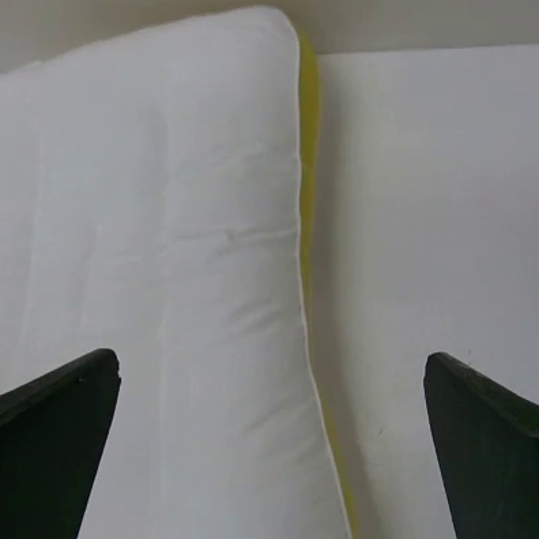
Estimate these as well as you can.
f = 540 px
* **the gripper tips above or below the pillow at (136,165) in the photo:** Below.
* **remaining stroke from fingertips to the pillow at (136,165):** 0.276 meters.
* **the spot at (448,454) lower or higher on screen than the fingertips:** Lower.
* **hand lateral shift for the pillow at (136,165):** Left 0.118 meters.
